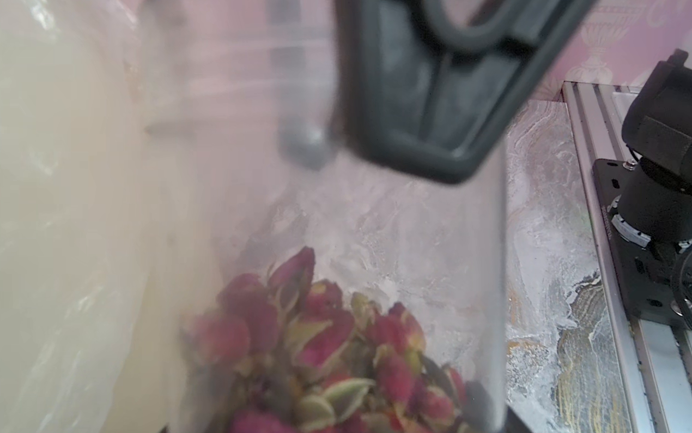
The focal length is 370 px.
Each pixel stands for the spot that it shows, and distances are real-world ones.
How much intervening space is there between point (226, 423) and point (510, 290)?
318 mm

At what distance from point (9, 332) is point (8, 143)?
4.2cm

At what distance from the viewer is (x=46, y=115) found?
0.282 feet

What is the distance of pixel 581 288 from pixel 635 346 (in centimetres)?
5.2

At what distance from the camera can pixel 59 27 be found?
0.090 meters

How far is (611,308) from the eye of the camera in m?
0.307

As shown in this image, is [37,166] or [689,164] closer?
[37,166]

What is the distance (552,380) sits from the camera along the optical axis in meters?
0.270

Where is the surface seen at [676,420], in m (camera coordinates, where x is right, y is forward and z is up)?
(0.218, 0.250, -0.125)

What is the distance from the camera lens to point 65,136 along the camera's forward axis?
9.1 cm

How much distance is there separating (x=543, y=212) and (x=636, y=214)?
0.077 meters

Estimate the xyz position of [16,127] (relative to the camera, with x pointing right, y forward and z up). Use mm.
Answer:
(-73, 80, 19)

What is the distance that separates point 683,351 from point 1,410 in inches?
15.57

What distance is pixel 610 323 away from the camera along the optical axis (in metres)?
0.298

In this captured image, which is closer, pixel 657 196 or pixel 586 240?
pixel 657 196

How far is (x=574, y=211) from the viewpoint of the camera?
384mm

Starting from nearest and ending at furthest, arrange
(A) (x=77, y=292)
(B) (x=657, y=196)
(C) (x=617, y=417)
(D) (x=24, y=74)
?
(D) (x=24, y=74) → (A) (x=77, y=292) → (C) (x=617, y=417) → (B) (x=657, y=196)

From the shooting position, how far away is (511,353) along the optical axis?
28.5 centimetres

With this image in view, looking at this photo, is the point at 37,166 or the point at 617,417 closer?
the point at 37,166

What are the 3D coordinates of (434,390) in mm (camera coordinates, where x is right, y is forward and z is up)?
(13, 54, -23)

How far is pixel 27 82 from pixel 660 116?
14.59 inches

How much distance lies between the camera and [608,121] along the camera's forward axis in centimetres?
50.0

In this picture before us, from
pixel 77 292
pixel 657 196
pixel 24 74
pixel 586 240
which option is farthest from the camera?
pixel 586 240
